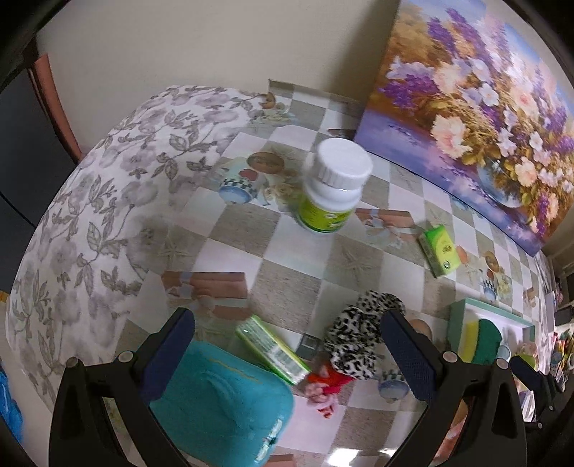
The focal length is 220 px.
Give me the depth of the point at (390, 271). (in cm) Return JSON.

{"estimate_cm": 24.4}

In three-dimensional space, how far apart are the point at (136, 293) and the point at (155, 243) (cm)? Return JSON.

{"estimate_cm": 6.3}

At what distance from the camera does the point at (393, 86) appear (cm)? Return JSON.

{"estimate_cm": 23.7}

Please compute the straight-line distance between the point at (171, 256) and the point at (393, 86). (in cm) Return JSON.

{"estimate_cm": 38.5}

